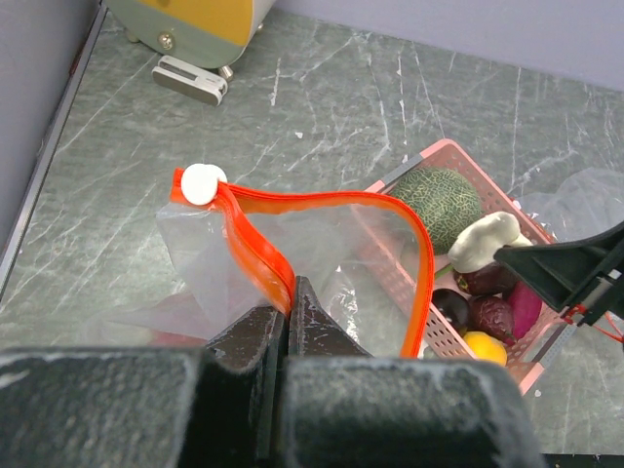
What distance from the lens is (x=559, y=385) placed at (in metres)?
0.530

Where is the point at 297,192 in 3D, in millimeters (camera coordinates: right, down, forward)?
(-19, -64, 556)

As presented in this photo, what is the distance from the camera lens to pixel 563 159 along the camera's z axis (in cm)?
70.8

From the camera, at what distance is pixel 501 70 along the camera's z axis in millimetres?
766

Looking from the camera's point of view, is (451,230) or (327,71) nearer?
(451,230)

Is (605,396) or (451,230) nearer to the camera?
(451,230)

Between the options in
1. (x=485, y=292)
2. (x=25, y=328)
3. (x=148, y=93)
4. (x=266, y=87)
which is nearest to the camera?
(x=25, y=328)

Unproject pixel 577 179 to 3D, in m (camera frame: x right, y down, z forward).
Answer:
(0.489, -0.104, 0.692)

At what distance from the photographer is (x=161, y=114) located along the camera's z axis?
0.553m

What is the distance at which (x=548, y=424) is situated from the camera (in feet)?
1.656

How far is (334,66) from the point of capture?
66.6 cm

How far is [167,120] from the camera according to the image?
552 mm

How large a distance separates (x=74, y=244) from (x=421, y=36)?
696mm

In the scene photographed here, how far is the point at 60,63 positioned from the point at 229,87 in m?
0.240

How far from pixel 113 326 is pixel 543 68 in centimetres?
91.8

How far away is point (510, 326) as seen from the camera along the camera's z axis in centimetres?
48.8

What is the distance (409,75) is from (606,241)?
19.45 inches

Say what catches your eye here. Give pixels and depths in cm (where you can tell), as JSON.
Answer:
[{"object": "zip-top bag", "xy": [200, 257]}, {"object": "white slider", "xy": [203, 181], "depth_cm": 14.7}, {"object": "zipper", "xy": [321, 203]}]
